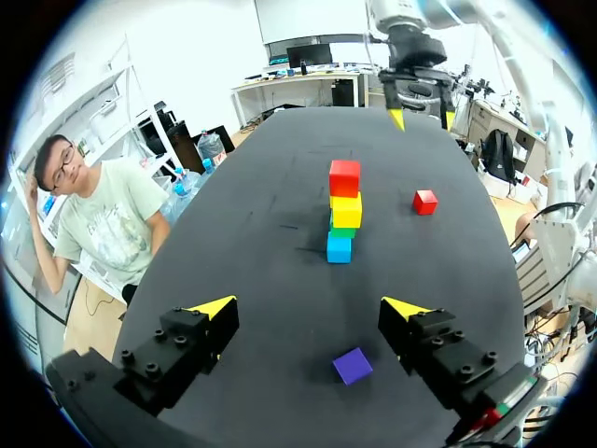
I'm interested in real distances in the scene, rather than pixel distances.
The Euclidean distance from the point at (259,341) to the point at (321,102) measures 128in.
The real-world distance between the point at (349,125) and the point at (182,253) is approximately 23in.
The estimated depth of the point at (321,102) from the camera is 104in.
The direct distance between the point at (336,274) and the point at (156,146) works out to 74in.
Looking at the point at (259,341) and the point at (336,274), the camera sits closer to the point at (259,341).
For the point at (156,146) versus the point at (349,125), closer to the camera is the point at (349,125).
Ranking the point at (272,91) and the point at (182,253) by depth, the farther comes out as the point at (272,91).
